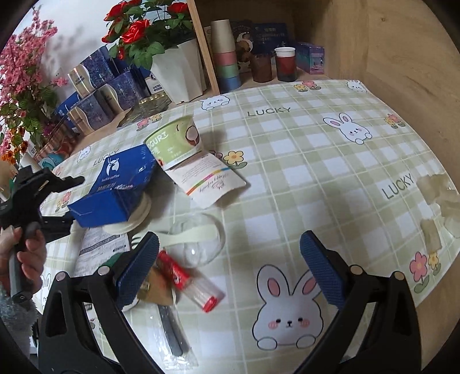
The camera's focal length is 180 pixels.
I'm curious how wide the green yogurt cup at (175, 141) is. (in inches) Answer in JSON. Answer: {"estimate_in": 2.7}
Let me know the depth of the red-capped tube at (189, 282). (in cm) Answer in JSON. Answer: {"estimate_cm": 16.0}
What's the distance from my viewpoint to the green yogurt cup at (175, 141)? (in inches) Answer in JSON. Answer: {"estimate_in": 8.5}
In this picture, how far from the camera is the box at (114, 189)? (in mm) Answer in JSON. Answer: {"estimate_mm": 168}
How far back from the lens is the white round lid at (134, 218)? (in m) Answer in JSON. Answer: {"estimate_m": 0.204}
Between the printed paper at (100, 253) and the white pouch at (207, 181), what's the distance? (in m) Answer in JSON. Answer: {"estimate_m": 0.177}
